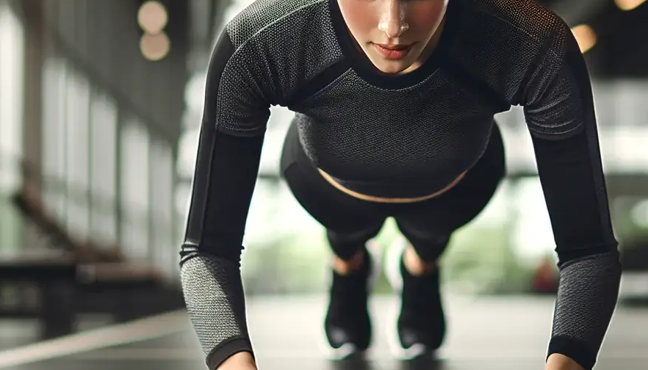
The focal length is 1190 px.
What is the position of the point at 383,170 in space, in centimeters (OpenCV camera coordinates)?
(14, -3, 273)

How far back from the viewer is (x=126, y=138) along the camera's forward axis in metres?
25.8

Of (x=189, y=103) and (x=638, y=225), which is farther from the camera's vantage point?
(x=189, y=103)

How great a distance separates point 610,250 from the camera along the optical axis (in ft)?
7.39

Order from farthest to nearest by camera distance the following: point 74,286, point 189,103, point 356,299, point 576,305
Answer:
point 189,103 > point 74,286 > point 356,299 > point 576,305

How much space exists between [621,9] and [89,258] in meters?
17.4

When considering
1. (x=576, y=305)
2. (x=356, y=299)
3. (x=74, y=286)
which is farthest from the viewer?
(x=74, y=286)

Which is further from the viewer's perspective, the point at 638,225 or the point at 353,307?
the point at 638,225

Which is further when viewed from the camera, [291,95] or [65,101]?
[65,101]

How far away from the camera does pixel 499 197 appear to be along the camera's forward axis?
97.2 feet

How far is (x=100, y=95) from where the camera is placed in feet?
70.4

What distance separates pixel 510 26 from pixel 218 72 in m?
0.57

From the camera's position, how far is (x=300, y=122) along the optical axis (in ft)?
9.26

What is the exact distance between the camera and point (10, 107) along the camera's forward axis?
1397cm

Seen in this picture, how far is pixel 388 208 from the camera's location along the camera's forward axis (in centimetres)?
318

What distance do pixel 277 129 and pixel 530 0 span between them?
2916cm

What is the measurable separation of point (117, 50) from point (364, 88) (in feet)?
75.8

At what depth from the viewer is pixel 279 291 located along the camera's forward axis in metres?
29.7

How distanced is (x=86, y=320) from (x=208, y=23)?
22387 mm

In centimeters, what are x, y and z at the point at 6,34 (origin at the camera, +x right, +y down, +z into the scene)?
(-361, -172, 1363)

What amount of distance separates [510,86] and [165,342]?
155 inches

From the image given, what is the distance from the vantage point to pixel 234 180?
2.29 meters

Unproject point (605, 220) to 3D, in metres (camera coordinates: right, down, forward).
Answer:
(0.53, 0.07, 2.25)
